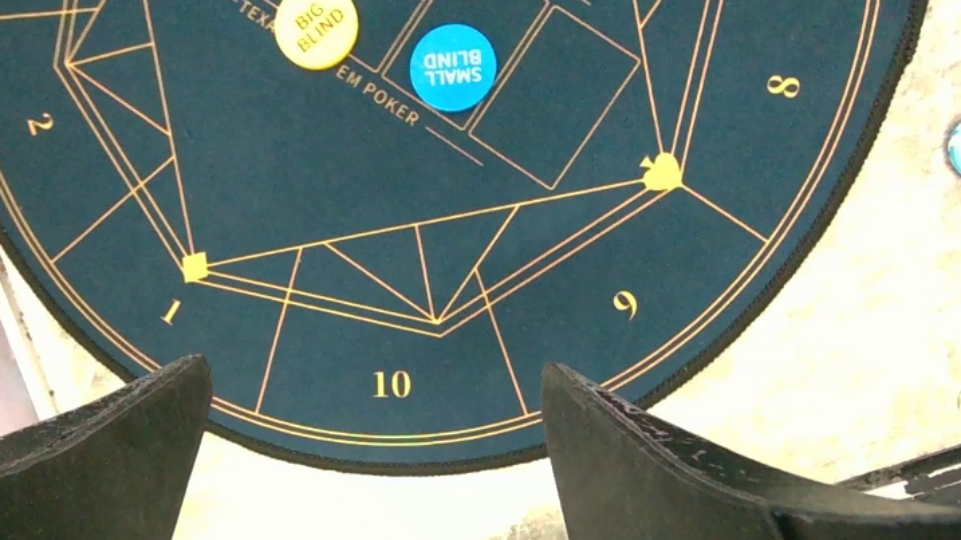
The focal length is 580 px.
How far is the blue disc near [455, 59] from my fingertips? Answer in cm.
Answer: 25
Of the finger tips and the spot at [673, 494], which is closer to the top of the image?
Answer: the finger tips
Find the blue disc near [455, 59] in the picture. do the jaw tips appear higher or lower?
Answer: lower
